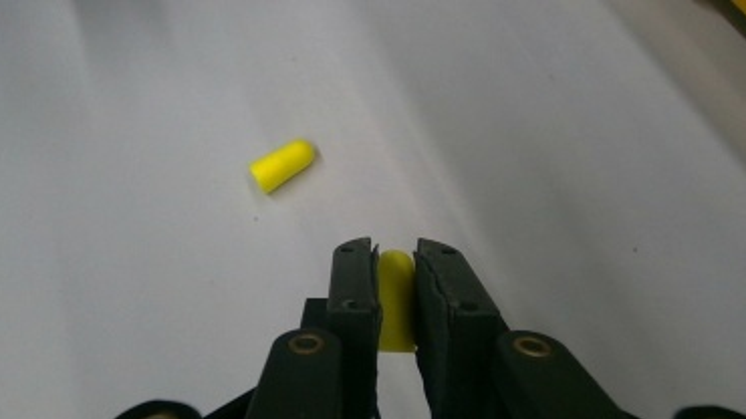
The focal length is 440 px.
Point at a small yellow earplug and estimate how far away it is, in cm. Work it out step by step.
Pixel: (283, 162)
Edges: (256, 181), (309, 144)
Span in pixels = sqrt((309 - 256)^2 + (181 - 144)^2) = 65 px
Actual span ≈ 2.4 cm
Distance = focal length * actual span / span in pixels = 440 * 2.4 / 65 = 16.2 cm
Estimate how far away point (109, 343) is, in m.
0.159
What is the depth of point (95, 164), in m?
0.185
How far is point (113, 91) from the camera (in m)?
0.196
